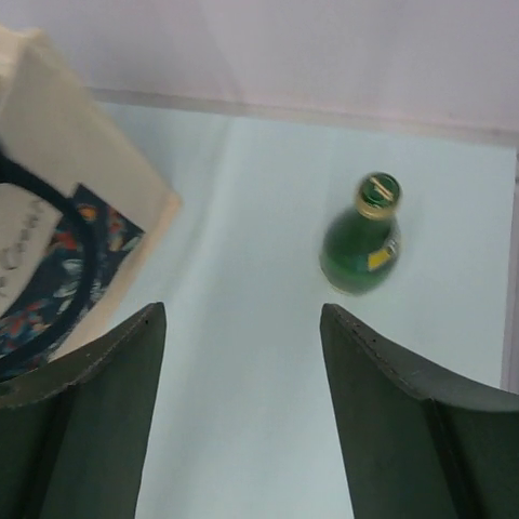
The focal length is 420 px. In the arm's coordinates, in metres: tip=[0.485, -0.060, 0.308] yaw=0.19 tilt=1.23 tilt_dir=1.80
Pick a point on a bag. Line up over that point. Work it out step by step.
Bag: at (18, 273)
Going straight down, the gripper lands at: (282, 373)
Offset right in the picture: about -0.179 m
Offset up in the picture: about 0.059 m
Picture right, in the arm's axes = (cos(yaw), sin(yaw)) = (cos(0.19), sin(0.19)) = (0.982, 0.189)
Picture up, in the arm's axes = (-sin(yaw), cos(yaw)) = (-0.189, 0.982)
Move = offset right * picture right + offset up * picture up = -0.179 * (0.982, 0.189) + 0.059 * (-0.189, 0.982) = (-0.187, 0.024) m
New position = tip + move = (0.485, -0.060) + (-0.187, 0.024) = (0.298, -0.036) m
Length of the move = sqrt((-0.187)^2 + 0.024^2) = 0.189 m
Already lined up (within 0.02 m)? 0.189 >= 0.02, so no
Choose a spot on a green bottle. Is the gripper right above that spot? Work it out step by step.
Green bottle: at (360, 251)
Going straight down, the gripper lands at: (282, 373)
Offset right in the picture: about 0.067 m
Offset up in the picture: about 0.078 m
Picture right, in the arm's axes = (cos(yaw), sin(yaw)) = (cos(0.19), sin(0.19)) = (0.982, 0.189)
Picture up, in the arm's axes = (-sin(yaw), cos(yaw)) = (-0.189, 0.982)
Move = offset right * picture right + offset up * picture up = 0.067 * (0.982, 0.189) + 0.078 * (-0.189, 0.982) = (0.051, 0.089) m
New position = tip + move = (0.485, -0.060) + (0.051, 0.089) = (0.536, 0.029) m
Length of the move = sqrt(0.051^2 + 0.089^2) = 0.103 m
Lined up (within 0.02 m)? 0.103 >= 0.02, so no
